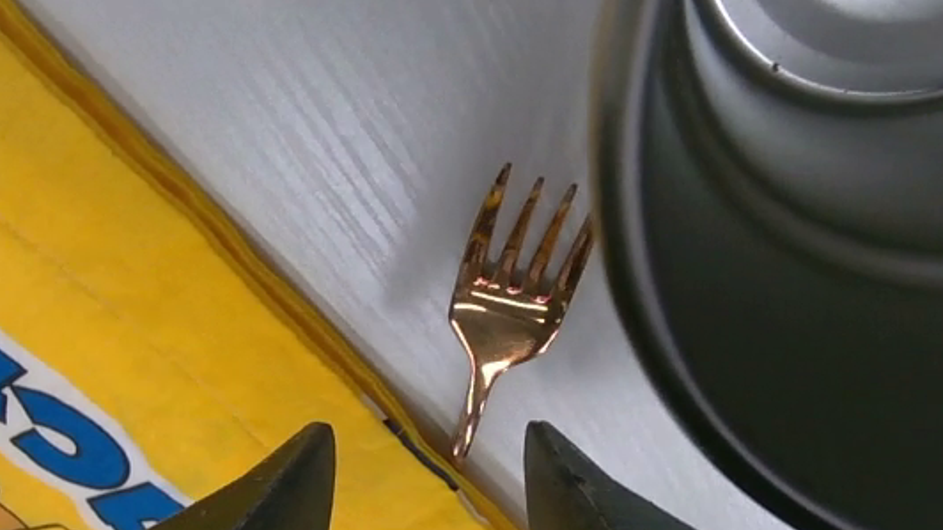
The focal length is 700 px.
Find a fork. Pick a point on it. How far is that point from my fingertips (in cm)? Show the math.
Where the fingertips would meet: at (427, 433), depth ≈ 14.9 cm
Fork: at (509, 307), depth ≈ 14.5 cm
Forward = object depth − fingertip depth = 14.5 − 14.9 = -0.4 cm
Right of the fingertips ≈ 1.7 cm
Down from the fingertips ≈ -2.7 cm
Total distance = √(forward² + right² + down²) = √((-0.4)² + 1.7² + (-2.7)²) = 3.2 cm
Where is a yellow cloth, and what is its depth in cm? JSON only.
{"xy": [57, 243], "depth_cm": 16.4}
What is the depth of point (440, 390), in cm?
16.8
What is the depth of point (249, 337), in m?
0.169
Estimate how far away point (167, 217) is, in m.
0.151
